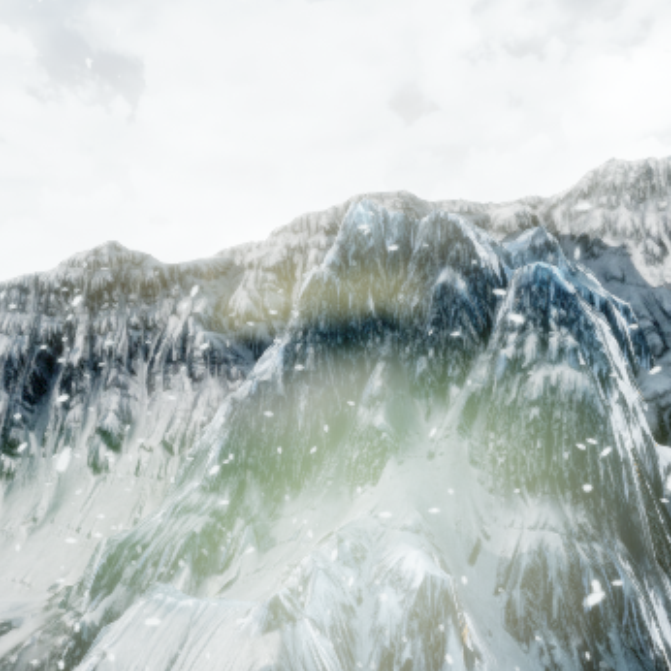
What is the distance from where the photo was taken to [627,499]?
674cm

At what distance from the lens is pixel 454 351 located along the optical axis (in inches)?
353

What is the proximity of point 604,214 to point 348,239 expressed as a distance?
519 cm

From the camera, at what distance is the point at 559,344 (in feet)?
27.1

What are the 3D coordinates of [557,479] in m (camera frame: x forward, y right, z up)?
(6.90, 2.39, -1.58)

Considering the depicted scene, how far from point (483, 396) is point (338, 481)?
226cm

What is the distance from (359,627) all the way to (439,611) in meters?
0.69

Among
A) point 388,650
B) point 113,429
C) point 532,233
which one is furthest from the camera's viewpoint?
point 532,233

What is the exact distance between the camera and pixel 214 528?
7.20 m

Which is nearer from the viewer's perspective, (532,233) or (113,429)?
(113,429)

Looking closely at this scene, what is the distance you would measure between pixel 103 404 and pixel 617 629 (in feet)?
28.8

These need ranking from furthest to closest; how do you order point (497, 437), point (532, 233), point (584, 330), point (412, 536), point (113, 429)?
point (532, 233), point (113, 429), point (584, 330), point (497, 437), point (412, 536)

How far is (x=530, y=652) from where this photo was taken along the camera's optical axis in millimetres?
5381

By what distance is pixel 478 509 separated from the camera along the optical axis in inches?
268

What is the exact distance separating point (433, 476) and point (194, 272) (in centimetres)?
795

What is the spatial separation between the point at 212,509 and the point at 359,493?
5.92ft

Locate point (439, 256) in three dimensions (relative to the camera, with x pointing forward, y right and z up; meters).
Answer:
(10.35, 1.67, 1.28)

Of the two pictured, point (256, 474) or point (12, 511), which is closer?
point (256, 474)

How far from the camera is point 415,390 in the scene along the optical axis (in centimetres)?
857

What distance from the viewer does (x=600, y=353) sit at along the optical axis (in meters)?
8.13

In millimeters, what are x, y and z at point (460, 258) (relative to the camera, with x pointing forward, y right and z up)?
(10233, 1993, 1227)

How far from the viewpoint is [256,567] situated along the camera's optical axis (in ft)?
21.8

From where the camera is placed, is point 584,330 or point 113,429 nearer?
point 584,330
